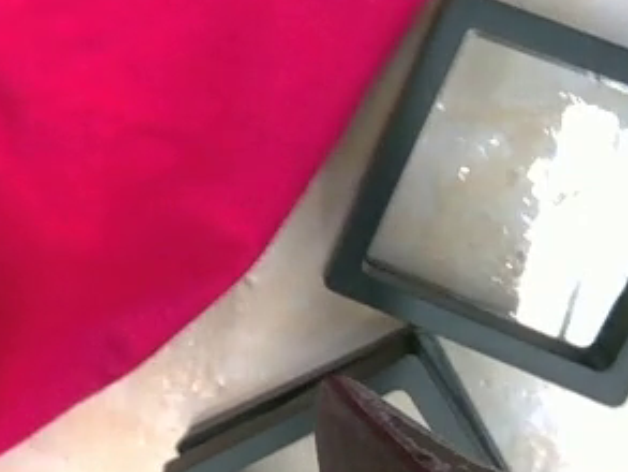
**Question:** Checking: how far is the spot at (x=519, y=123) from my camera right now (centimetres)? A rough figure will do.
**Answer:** 22 centimetres

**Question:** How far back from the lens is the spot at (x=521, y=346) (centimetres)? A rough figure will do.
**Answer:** 21 centimetres

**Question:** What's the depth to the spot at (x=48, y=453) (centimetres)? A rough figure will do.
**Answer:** 25 centimetres

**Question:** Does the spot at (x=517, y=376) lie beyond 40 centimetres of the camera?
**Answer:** no

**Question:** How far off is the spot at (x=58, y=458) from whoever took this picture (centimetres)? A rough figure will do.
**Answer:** 25 centimetres

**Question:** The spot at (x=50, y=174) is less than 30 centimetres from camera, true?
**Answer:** yes

